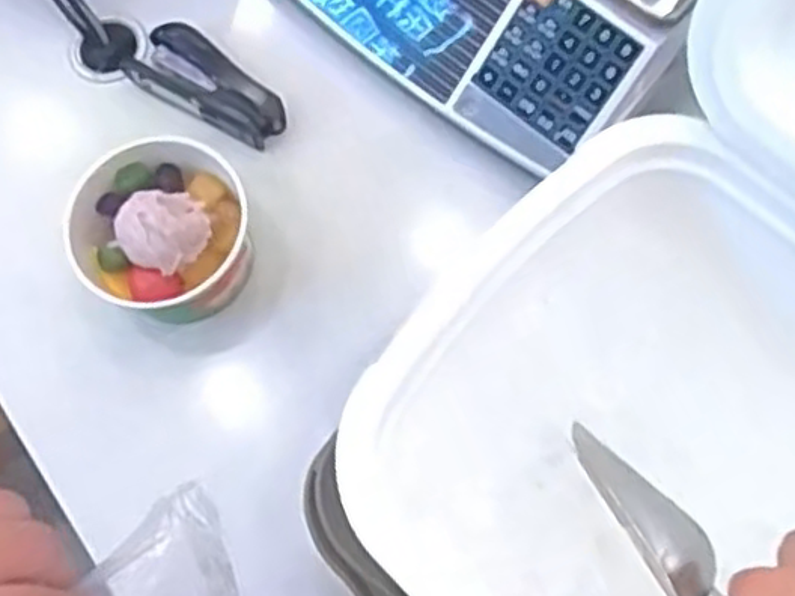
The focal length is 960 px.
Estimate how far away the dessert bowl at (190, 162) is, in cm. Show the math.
Opposite edges: (63, 228), (249, 228)
True size ≈ 11.8 cm
Size in pixels = 249 - 63 = 186 px
Depth = focal length · true size / size in pixels = 960 · 11.8 / 186 = 60.9 cm
